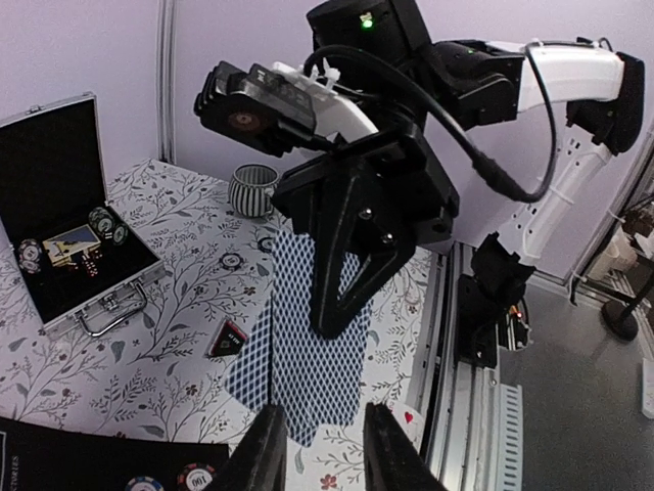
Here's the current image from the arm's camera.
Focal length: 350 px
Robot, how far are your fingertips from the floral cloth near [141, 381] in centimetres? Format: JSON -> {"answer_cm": 35}
